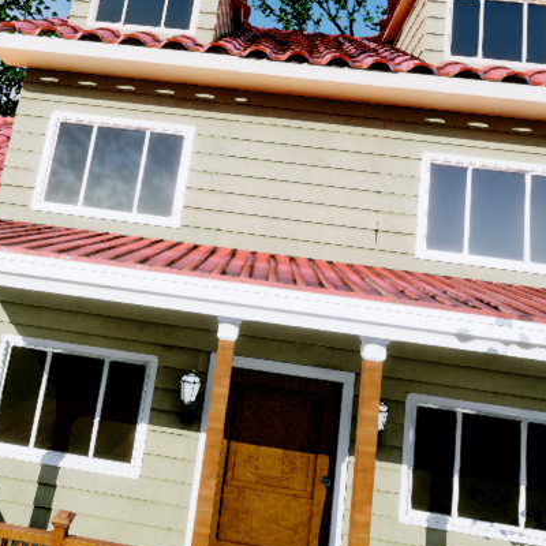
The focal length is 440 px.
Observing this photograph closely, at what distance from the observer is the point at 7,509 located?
5330 mm

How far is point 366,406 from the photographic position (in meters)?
3.70

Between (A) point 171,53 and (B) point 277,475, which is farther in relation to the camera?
(B) point 277,475

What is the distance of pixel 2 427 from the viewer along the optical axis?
17.8ft

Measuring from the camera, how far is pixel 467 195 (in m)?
5.72

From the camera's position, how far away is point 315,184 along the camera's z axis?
222 inches

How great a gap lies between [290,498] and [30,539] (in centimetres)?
288

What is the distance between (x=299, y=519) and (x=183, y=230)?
3662mm

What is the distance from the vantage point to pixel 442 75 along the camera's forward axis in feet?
17.2

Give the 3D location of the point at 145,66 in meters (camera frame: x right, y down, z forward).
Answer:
(-1.66, -2.69, 5.25)

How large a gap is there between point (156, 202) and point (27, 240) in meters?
1.92

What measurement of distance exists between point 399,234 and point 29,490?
5.43 meters

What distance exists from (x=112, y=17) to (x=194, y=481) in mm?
6217

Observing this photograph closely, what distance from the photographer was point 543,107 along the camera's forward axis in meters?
5.39

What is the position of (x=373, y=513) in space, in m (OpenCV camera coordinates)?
(1.11, 2.68, 5.48)

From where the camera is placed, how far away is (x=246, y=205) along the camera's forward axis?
559cm

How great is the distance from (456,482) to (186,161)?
16.4 feet

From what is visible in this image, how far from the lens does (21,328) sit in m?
5.43

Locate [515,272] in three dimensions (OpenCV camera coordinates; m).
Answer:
(2.96, -0.05, 5.66)

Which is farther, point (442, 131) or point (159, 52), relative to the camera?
point (442, 131)

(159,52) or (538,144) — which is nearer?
(159,52)
